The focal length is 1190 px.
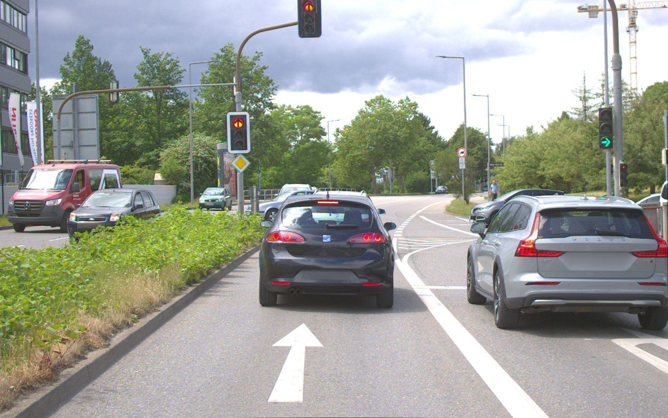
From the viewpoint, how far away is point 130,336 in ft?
37.3

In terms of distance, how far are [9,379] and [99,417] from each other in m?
0.65

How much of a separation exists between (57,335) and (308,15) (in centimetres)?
2353

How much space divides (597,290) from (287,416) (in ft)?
15.8

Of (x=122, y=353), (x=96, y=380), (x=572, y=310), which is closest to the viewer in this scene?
(x=96, y=380)

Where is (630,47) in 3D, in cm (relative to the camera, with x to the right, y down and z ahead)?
(582, -305, 2321)

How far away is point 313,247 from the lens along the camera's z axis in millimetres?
14678

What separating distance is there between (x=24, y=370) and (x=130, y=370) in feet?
6.02

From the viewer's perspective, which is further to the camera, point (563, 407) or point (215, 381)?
point (215, 381)

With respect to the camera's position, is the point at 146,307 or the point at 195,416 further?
the point at 146,307

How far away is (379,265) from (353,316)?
2.43ft

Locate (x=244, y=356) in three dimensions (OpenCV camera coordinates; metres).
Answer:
(-0.82, 1.40, 11.15)

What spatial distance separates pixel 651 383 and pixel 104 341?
15.3 feet

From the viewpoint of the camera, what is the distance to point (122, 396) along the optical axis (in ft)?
29.3

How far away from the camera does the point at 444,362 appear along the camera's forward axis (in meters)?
10.9

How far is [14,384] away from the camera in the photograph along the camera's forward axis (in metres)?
7.86

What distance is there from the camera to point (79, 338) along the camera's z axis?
10074mm

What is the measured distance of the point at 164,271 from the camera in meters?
15.2

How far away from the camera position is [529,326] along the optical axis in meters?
12.6

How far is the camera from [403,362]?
35.3ft

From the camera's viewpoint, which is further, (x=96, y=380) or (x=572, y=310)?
(x=572, y=310)

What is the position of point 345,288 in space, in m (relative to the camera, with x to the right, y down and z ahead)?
(0.17, 1.00, 14.39)

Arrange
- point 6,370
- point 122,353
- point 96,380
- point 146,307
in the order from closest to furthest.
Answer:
point 6,370 < point 96,380 < point 122,353 < point 146,307
